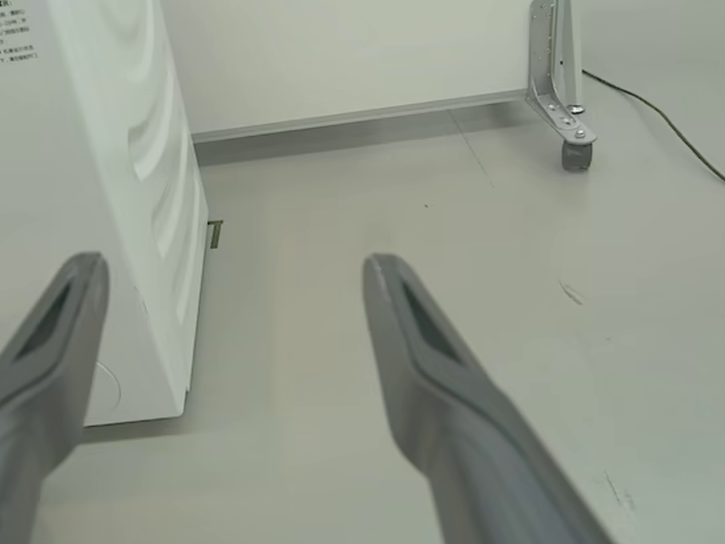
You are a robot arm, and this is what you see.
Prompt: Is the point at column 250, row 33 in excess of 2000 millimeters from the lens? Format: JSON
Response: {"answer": false}

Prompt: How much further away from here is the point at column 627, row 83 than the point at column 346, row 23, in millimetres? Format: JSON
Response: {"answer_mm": 237}

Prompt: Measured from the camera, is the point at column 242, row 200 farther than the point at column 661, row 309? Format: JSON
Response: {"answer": true}

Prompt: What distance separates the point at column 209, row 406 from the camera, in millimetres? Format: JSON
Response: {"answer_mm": 675}

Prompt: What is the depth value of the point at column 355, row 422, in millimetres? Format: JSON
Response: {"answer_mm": 656}

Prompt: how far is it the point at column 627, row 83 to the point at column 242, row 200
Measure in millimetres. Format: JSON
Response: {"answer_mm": 693}

